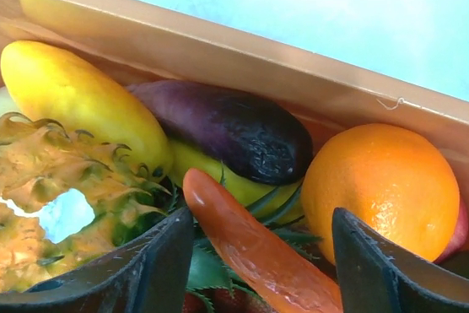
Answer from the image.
**Question:** Which direction, left or right, is a sideways-moving arm going if it passes over the red-orange pepper seen at (269, 265) before the pineapple?
**Answer:** left

**Question:** If this photo were flipped left-to-right, would the orange seen at (382, 180) be to the right or left of the red-orange pepper seen at (269, 265)?
**Answer:** left

**Question:** If the orange seen at (382, 180) were pushed straight away from the pineapple, which way would it move from the camera's view, right or left?
**Answer:** right

**Question:** If this photo were turned upside down, which would then appear lower in it: the orange seen at (382, 180) or the red-orange pepper seen at (269, 265)?
**Answer:** the orange

